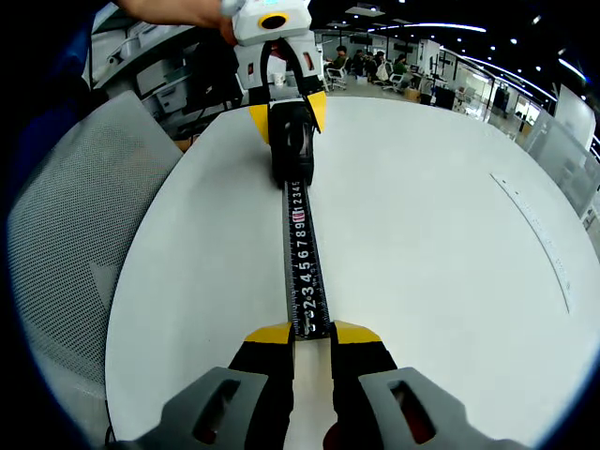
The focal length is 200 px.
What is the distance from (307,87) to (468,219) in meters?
0.242

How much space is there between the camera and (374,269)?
0.504 ft

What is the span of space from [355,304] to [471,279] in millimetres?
118

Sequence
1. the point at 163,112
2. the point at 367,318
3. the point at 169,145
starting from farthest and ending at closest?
the point at 163,112
the point at 169,145
the point at 367,318

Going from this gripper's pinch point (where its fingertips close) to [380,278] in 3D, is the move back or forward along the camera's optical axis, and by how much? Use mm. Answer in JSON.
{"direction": "forward", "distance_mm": 23}

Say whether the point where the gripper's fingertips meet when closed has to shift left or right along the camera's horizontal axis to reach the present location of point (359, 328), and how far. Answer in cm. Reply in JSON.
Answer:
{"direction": "right", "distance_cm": 2.3}

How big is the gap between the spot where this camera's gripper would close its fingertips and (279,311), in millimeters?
26

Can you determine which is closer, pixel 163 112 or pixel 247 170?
pixel 247 170

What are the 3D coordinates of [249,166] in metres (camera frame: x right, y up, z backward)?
(-0.081, 0.089, -0.262)

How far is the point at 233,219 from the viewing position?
0.645ft

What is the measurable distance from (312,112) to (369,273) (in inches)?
6.94

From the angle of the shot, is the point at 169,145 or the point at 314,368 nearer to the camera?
the point at 314,368

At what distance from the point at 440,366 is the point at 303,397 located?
100mm

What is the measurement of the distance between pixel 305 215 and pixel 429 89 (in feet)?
16.923

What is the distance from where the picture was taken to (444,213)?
0.620 ft

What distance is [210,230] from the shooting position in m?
0.189

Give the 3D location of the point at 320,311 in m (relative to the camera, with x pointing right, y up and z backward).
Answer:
(0.008, -0.052, -0.118)

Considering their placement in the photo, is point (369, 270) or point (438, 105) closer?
point (369, 270)

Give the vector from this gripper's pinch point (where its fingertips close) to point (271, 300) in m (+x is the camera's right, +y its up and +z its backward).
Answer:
(-0.031, 0.009, -0.016)

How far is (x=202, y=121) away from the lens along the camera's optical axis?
898 millimetres

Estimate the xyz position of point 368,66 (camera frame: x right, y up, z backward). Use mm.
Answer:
(1690, 4534, -3928)

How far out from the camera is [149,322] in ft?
0.406

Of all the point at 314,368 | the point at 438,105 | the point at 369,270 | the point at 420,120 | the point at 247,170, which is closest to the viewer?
the point at 314,368

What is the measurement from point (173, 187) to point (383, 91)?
17.055 feet

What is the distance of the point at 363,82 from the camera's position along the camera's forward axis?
4.295m

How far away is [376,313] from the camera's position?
0.130 m

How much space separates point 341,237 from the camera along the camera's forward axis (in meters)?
0.176
